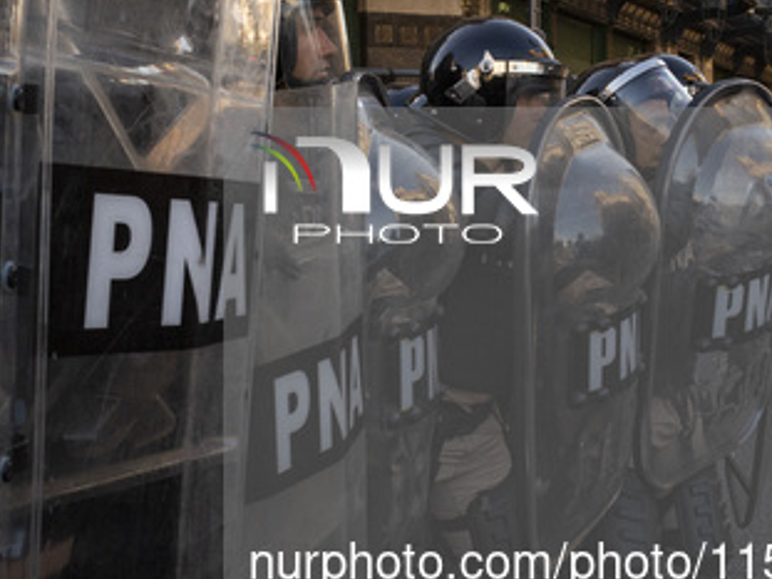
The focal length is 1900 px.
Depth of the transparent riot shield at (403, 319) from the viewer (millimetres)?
around 3751 millimetres
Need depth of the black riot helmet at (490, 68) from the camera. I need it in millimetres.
around 4441 millimetres
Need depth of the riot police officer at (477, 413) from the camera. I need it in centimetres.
around 399.4 centimetres
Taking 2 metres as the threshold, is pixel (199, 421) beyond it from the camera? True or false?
true
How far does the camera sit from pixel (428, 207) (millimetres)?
around 3758 millimetres
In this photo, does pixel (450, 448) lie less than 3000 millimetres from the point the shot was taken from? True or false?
false
